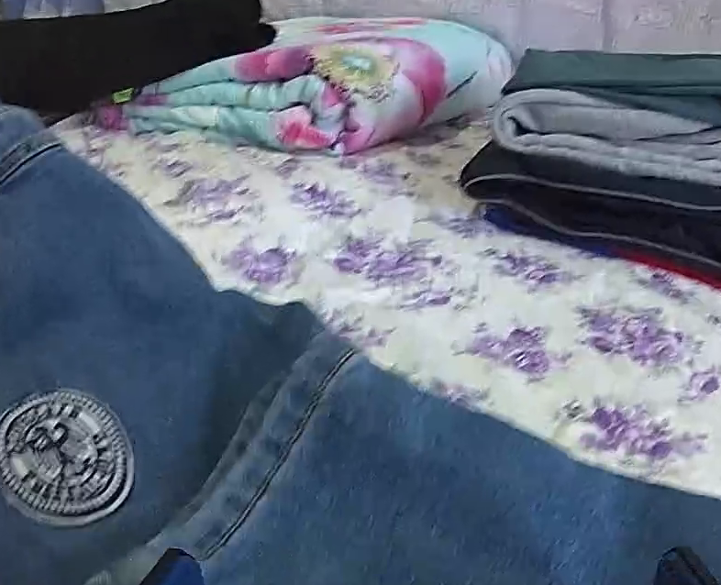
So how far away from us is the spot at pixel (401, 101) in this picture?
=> about 55.7 centimeters
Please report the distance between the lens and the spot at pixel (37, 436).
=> about 16.4 centimeters
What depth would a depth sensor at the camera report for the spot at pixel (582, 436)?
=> about 22.5 centimeters
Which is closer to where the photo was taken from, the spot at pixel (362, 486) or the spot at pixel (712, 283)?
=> the spot at pixel (362, 486)
